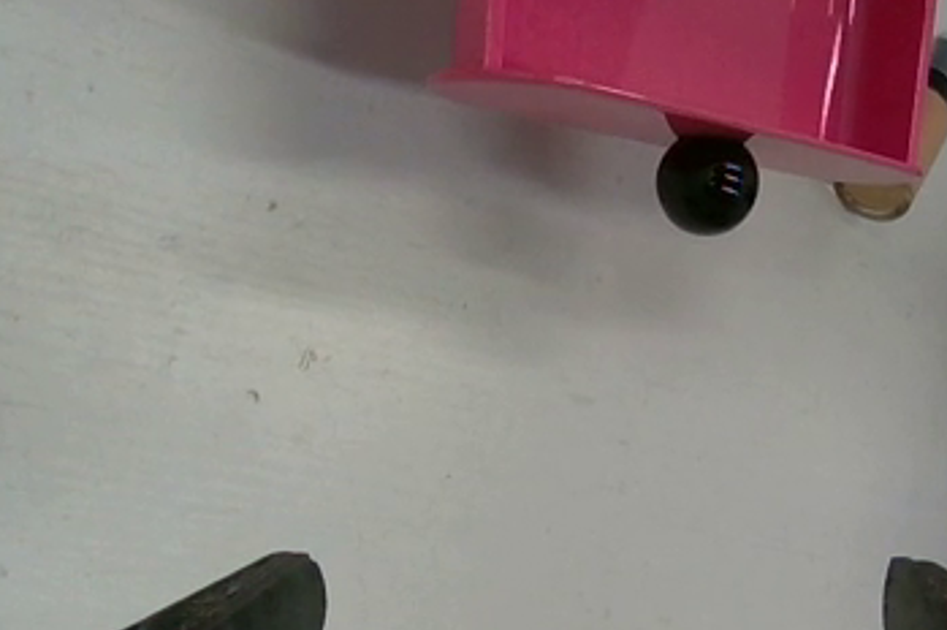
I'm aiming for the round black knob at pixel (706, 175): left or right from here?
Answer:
right
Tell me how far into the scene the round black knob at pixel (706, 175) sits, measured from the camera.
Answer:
30.5 cm
